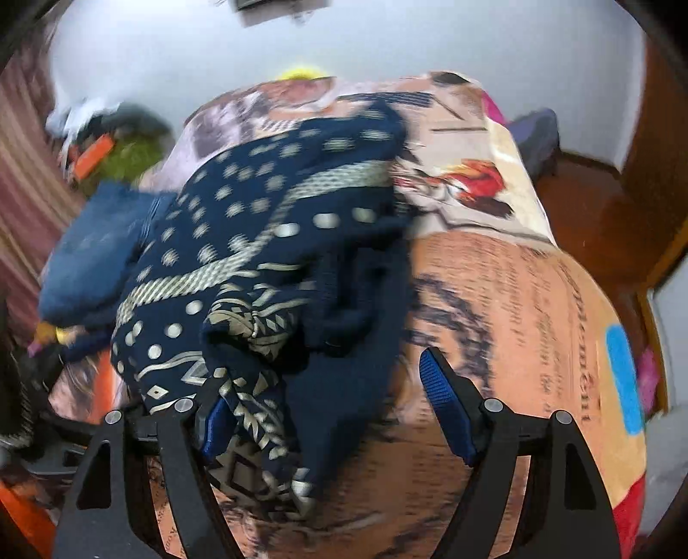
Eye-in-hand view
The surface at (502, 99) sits 36.9 inches from the camera.
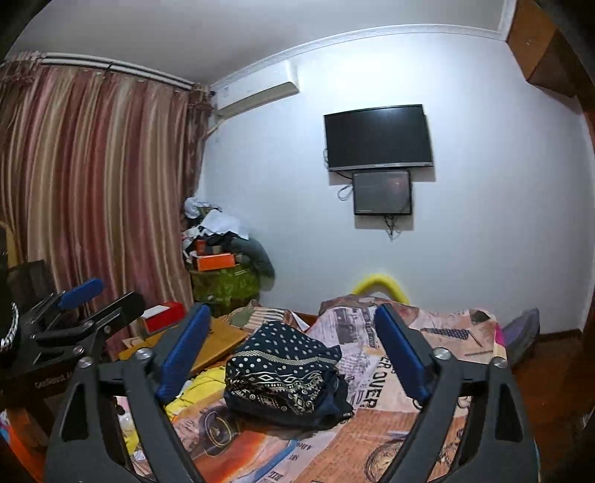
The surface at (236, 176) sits 79.5 inches from the camera.
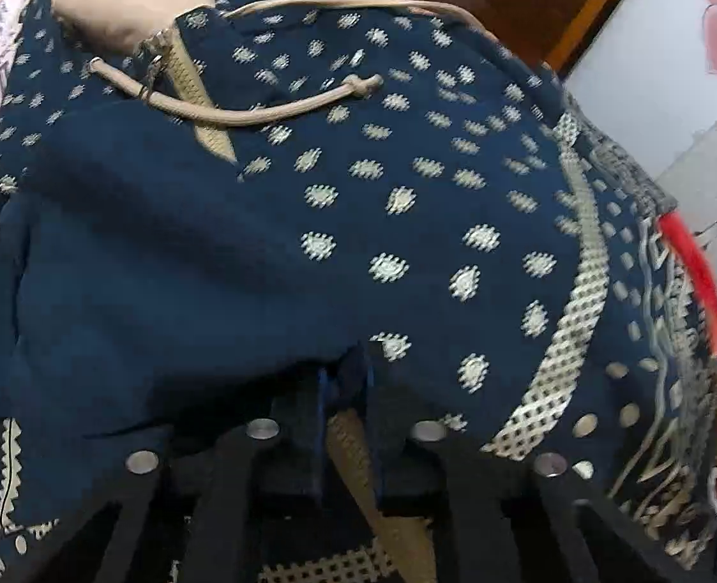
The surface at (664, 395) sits 4.4 inches from the camera.
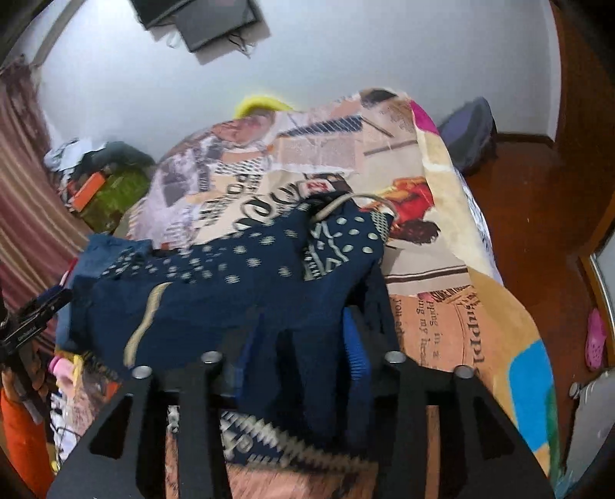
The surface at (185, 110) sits 44.8 inches from the camera.
